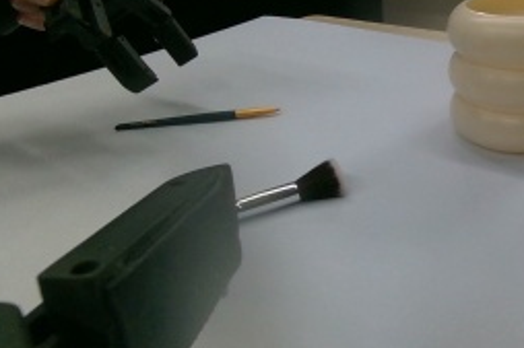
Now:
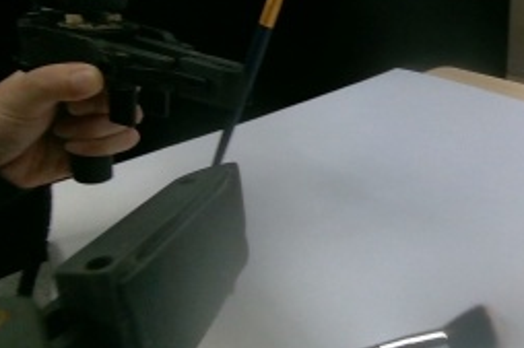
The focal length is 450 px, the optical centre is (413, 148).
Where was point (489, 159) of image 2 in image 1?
[347, 75]
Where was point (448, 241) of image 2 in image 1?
[305, 133]
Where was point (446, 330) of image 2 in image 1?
[298, 182]
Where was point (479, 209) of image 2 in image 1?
[335, 108]
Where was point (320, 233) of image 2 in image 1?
[182, 141]
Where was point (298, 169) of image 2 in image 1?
[158, 98]
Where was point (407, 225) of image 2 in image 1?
[268, 126]
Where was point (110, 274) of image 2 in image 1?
on the gripper
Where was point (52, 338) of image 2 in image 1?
on the gripper
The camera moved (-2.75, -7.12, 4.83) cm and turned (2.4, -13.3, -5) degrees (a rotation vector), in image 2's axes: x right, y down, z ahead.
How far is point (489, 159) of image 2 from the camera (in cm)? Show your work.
Match in image 1: (347, 75)
Lens distortion: small
Without the rotation = (347, 75) rotated by (-2.4, 13.3, 5) degrees = (458, 94)
Parallax in y = 94 − 159 = -65 px
Pixels from centre = 94 − 148 = -54 px
Depth = (focal length × move down − pixels from centre × move ahead) ÷ parallax = (450 × (-7.12) − (-54) × 4.83) ÷ (-65) = (-3204 − (-260.82)) ÷ (-65) = -2943.18 ÷ (-65) = 45.3 cm
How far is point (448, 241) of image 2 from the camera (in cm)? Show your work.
Match in image 1: (305, 133)
Lens distortion: small
Without the rotation = (305, 133) rotated by (-2.4, 13.3, 5) degrees = (412, 147)
Parallax in y = 147 − 241 = -94 px
Pixels from centre = 147 − 148 = -1 px
Depth = (focal length × move down − pixels from centre × move ahead) ÷ parallax = (450 × (-7.12) − (-1) × 4.83) ÷ (-94) = (-3204 − (-4.83)) ÷ (-94) = -3199.17 ÷ (-94) = 34.0 cm
